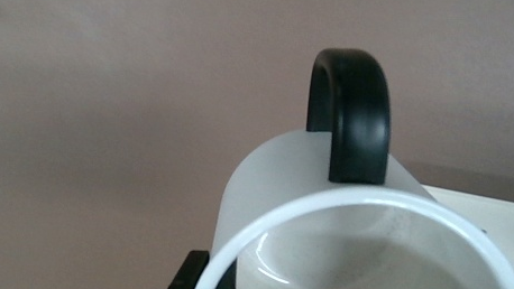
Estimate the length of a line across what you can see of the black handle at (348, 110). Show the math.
Physical size ≈ 4.0 cm
Endpoints: (348, 49), (348, 183)
Apparent size = 183 - 49 = 134 px
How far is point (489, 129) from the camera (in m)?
0.430
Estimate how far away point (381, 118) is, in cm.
11.8
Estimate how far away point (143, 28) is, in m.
0.454
